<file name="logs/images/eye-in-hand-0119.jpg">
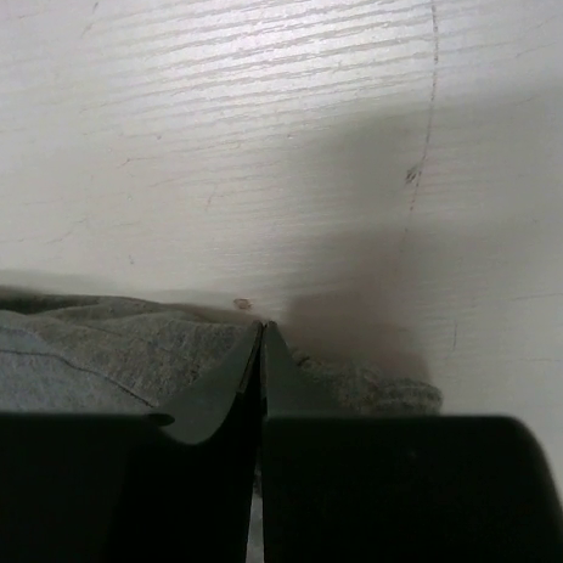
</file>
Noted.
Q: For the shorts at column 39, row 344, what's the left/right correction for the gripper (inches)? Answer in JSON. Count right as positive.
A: {"right_in": -3.3}
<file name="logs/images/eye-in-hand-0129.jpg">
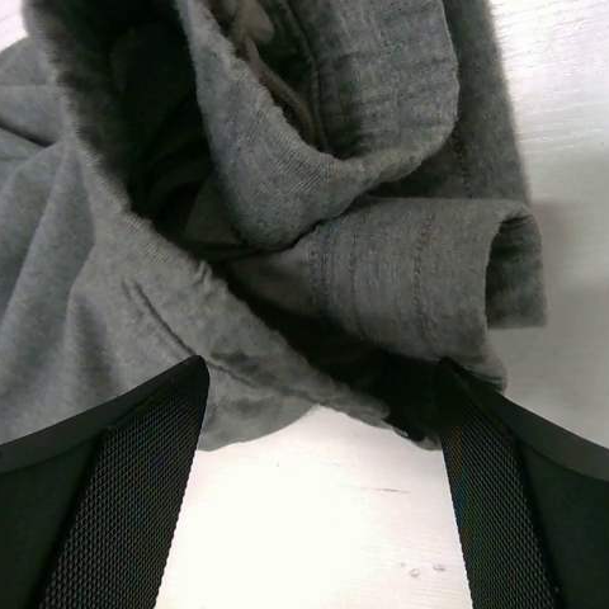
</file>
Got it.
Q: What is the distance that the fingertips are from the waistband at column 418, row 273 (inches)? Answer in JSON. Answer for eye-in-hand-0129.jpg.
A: {"answer_in": 1.7}
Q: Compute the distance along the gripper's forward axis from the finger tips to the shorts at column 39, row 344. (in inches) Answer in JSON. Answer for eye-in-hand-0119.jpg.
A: {"answer_in": 0.4}
